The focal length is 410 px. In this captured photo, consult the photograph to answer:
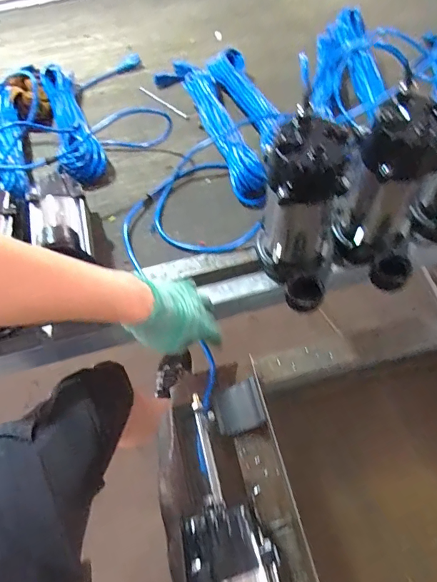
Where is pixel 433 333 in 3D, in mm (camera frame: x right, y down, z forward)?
(307, 61, 582)

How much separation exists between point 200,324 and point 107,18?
3.331 feet

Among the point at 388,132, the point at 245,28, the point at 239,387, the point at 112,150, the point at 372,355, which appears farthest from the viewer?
the point at 245,28

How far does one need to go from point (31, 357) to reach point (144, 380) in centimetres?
64.1

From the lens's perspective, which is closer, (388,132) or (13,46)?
(388,132)

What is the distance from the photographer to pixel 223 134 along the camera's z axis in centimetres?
74.4

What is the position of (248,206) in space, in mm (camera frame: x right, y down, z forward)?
(55, -154, 741)

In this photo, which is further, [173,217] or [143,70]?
[143,70]

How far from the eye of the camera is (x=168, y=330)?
0.50 metres

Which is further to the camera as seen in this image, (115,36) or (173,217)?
(115,36)

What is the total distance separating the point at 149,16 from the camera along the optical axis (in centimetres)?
114.1

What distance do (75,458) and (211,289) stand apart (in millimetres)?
324

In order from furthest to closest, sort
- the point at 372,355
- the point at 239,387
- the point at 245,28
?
the point at 245,28 → the point at 372,355 → the point at 239,387

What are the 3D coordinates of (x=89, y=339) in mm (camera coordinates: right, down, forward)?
(-200, 75, 634)

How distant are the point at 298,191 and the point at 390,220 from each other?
194 millimetres

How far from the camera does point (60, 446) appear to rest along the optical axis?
58.7cm

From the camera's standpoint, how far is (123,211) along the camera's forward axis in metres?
0.75

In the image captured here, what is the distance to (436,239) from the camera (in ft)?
2.17

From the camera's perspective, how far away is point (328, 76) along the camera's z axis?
33.63 inches

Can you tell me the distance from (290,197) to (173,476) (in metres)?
0.38

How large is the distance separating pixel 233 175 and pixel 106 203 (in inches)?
9.67

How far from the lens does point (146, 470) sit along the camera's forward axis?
1.18 m

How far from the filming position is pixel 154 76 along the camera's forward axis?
925 millimetres
